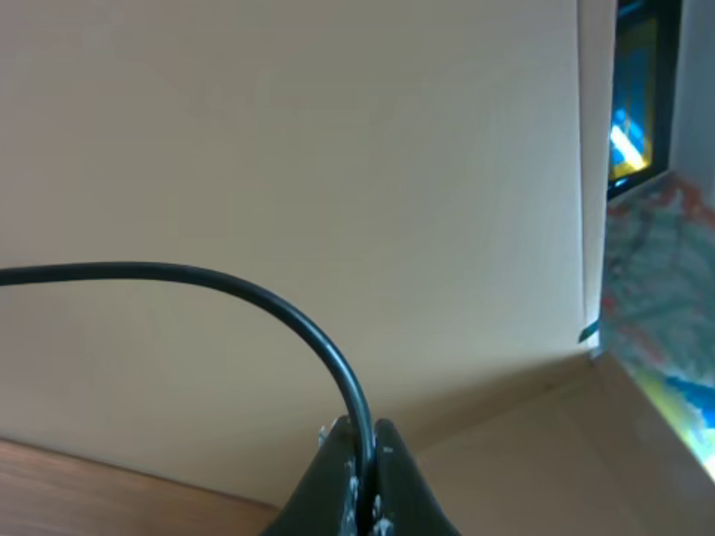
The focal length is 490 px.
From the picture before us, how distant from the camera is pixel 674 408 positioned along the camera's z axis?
202.4 centimetres

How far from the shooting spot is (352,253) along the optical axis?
51.9cm

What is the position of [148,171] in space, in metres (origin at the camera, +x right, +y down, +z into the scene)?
(-0.163, -0.075, 0.379)

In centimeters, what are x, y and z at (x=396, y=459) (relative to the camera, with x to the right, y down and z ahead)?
(0.6, 2.9, 7.3)

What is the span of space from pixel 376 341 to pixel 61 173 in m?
0.43

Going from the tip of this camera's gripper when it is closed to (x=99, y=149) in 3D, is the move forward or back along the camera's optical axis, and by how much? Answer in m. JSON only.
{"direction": "forward", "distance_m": 0.259}

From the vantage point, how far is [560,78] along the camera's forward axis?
0.43 meters

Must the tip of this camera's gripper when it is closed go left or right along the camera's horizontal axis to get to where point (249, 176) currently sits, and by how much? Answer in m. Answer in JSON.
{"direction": "left", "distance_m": 0.092}

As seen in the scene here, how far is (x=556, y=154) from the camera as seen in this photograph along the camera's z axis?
0.50 metres

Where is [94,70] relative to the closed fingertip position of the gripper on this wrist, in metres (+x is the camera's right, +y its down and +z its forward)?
(-0.171, -0.161, 0.219)

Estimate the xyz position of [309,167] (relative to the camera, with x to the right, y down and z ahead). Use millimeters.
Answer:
(-42, -87, 419)

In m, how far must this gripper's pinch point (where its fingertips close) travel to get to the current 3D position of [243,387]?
0.59

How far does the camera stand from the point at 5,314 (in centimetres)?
44.7

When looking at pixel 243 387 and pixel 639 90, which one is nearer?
pixel 243 387

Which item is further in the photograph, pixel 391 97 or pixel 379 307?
pixel 379 307

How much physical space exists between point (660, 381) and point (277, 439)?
6.508 ft

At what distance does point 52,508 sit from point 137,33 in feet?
1.88

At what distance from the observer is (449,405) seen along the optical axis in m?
0.91

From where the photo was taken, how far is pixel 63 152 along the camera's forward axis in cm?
34.9

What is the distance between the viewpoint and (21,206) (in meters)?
0.37

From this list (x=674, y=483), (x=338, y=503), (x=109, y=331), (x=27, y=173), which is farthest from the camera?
(x=674, y=483)

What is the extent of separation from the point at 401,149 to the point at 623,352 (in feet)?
7.13

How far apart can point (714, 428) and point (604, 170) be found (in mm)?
1947

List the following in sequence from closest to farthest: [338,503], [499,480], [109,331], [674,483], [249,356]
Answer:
[338,503]
[109,331]
[249,356]
[674,483]
[499,480]

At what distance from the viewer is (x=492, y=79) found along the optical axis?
0.41 m

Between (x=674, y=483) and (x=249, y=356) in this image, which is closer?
(x=249, y=356)

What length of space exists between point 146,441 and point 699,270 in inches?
97.79
